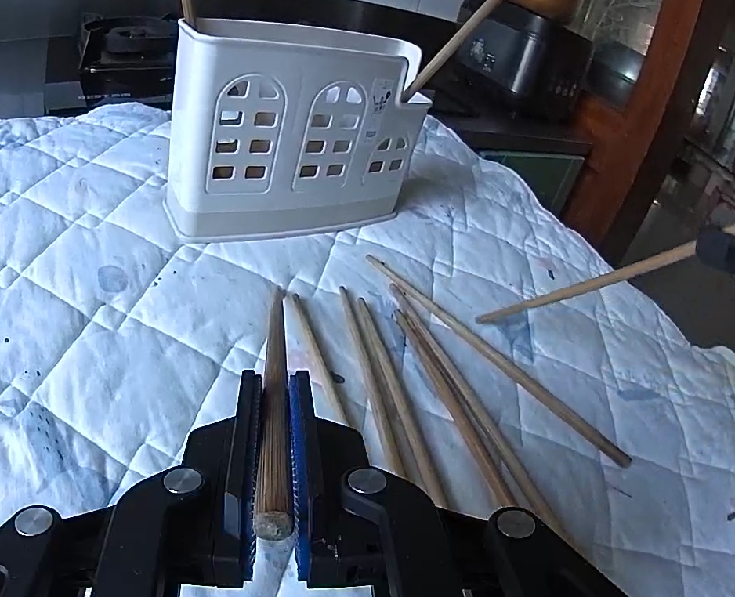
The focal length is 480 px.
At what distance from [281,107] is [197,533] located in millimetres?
266

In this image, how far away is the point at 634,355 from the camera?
36.8cm

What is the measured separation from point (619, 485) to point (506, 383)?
4.12 inches

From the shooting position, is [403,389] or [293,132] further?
[293,132]

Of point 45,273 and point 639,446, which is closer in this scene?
point 45,273

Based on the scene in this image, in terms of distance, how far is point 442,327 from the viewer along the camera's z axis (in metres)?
0.33

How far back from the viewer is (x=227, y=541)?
6.4 centimetres

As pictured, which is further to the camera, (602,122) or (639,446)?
(602,122)

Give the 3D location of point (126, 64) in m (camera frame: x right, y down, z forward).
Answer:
(-0.348, -0.349, 0.593)

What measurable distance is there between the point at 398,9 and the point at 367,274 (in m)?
1.06

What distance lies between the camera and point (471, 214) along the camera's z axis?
1.541 feet

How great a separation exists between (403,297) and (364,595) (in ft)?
0.67

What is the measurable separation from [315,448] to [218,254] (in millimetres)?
253

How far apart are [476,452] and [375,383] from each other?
6.8 cm

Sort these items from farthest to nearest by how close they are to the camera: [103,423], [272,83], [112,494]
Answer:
[272,83] > [103,423] > [112,494]

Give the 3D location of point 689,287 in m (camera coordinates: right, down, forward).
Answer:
(2.109, -0.023, 2.631)

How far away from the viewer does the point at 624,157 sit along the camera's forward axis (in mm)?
1016

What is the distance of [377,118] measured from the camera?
1.076ft

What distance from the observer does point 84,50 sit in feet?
1.79

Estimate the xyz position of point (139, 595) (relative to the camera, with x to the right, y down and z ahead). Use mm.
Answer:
(-26, 37, 46)

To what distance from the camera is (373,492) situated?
74mm

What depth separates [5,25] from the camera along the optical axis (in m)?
0.62

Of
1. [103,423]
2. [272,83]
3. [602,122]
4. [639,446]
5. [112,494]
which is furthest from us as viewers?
[602,122]
